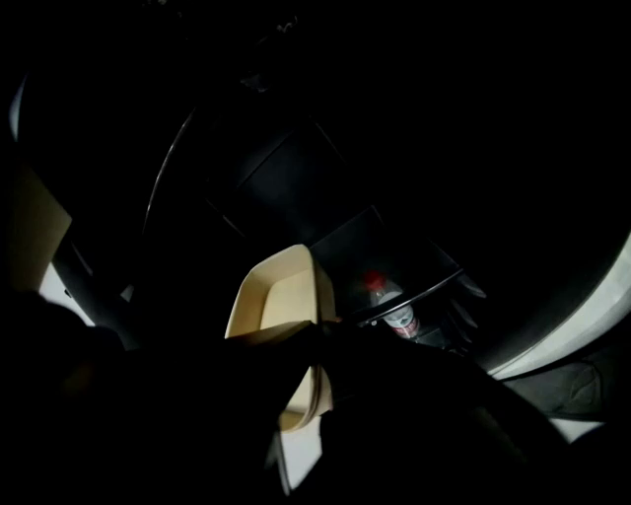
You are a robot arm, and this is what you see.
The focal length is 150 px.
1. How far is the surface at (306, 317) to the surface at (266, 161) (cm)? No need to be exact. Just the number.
27
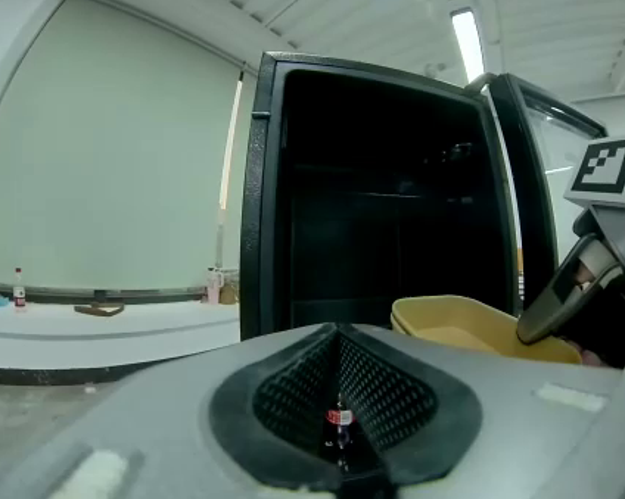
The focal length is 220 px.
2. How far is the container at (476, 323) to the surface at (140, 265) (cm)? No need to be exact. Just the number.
177
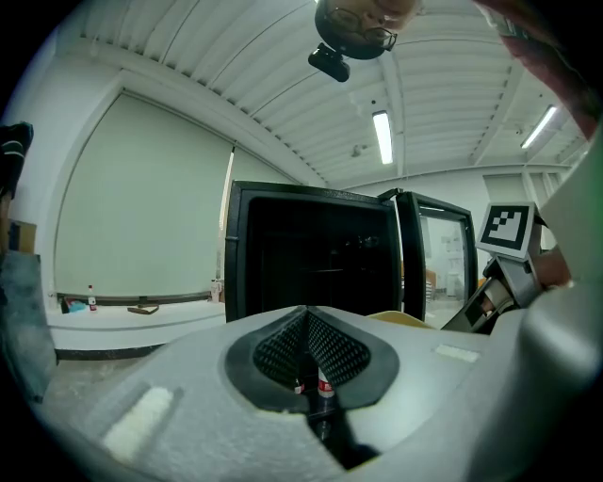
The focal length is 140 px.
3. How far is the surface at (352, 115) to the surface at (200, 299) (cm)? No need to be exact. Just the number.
320
